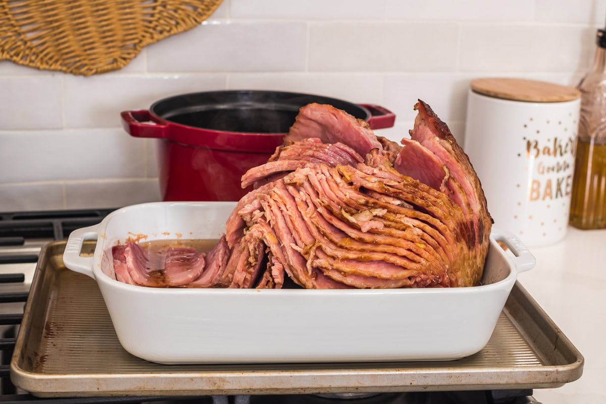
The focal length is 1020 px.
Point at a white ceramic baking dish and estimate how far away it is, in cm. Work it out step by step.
Pixel: (285, 311)
Edges: (66, 264), (496, 322)
Size in the image = √((496 - 66)² + (322 - 264)²) = 434 px
Real size ≈ 34.5 cm
Distance = focal length × real size / size in the image = 1020 × 34.5 / 434 = 81.1 cm
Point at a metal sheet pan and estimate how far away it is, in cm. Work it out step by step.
Pixel: (108, 368)
Edges: (18, 343), (578, 368)
Size in the image = √((578 - 18)² + (368 - 343)²) = 561 px
Real size ≈ 45.4 cm
Distance = focal length × real size / size in the image = 1020 × 45.4 / 561 = 82.5 cm
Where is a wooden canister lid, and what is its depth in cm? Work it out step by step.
Pixel: (524, 90)
Edges: (471, 85), (579, 96)
Size in the image = √((579 - 471)² + (96 - 85)²) = 109 px
Real size ≈ 12.8 cm
Distance = focal length × real size / size in the image = 1020 × 12.8 / 109 = 119.8 cm
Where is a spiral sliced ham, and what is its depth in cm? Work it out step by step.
Pixel: (350, 212)
Edges: (114, 255), (481, 191)
Size in the image = √((481 - 114)² + (255 - 191)²) = 373 px
Real size ≈ 31.1 cm
Distance = focal length × real size / size in the image = 1020 × 31.1 / 373 = 85.0 cm
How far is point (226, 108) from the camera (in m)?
1.152
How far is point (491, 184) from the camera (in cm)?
121.1
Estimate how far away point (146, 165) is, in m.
1.266
